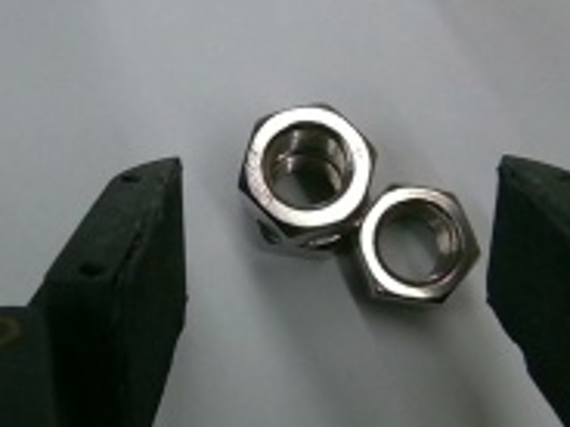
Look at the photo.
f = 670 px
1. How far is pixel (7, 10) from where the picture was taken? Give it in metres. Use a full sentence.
From the viewpoint of this photo, pixel (7, 10) is 0.140 metres away.
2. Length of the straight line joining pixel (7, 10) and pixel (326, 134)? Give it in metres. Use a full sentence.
The real-world distance between pixel (7, 10) and pixel (326, 134) is approximately 0.077 metres.
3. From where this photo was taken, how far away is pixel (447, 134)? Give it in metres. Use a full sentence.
The depth of pixel (447, 134) is 0.136 metres.
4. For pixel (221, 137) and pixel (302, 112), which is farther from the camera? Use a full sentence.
Of pixel (221, 137) and pixel (302, 112), the one with the larger depth is pixel (221, 137).
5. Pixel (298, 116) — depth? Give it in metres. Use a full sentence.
The z-distance from the camera to pixel (298, 116) is 0.111 metres.
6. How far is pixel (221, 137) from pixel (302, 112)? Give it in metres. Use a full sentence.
The vector from pixel (221, 137) to pixel (302, 112) has a length of 0.029 metres.
